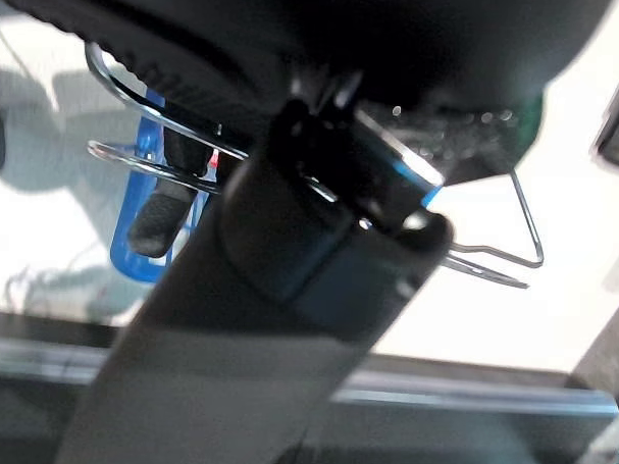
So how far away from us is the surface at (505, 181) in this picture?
57.3 centimetres.
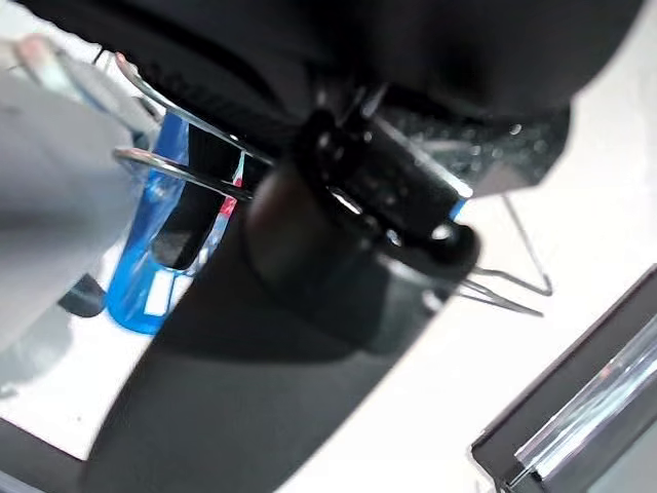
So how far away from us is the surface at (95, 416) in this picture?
51.2 centimetres.
